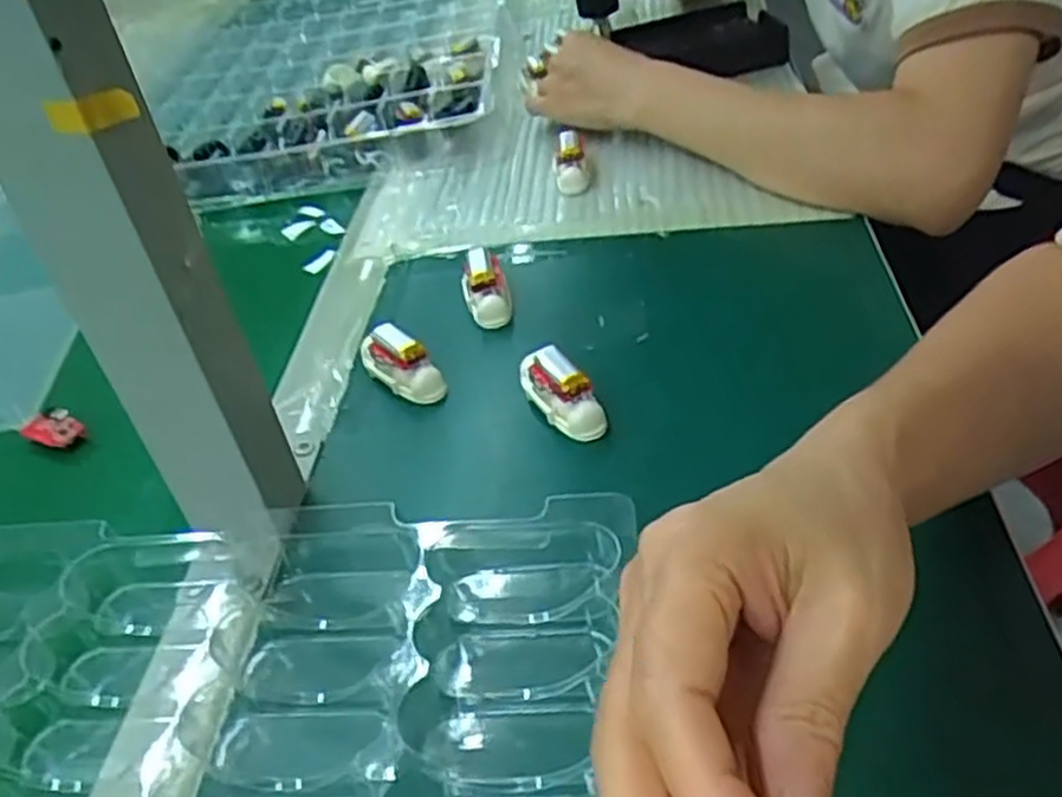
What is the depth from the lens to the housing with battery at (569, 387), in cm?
41.9
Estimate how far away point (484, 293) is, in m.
0.49
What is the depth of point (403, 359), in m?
0.44
